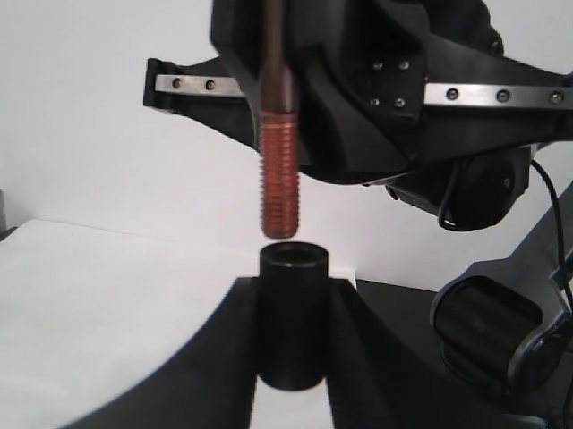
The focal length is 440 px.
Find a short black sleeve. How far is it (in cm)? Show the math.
Pixel: (293, 317)
Edges: (291, 391), (295, 241)
Apparent size = √((295 - 291)² + (391 - 241)²) = 150 px
Physical size ≈ 3.6 cm
Distance = focal length × physical size / apparent size = 440 × 3.6 / 150 = 10.6 cm
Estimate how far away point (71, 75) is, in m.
0.64
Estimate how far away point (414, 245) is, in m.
0.70
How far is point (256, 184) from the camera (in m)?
0.67
